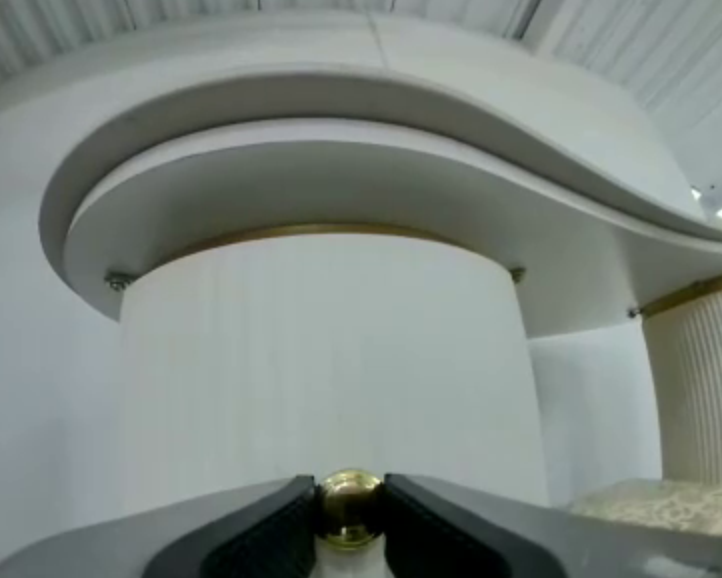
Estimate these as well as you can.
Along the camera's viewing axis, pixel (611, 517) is 26.1 centimetres out.
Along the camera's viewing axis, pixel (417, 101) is 12.9 centimetres out.
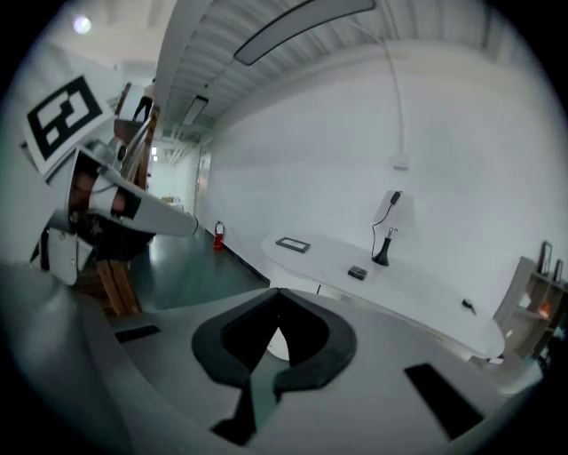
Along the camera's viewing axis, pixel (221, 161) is 216.4 centimetres out.
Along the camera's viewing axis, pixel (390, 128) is 62.5 centimetres out.
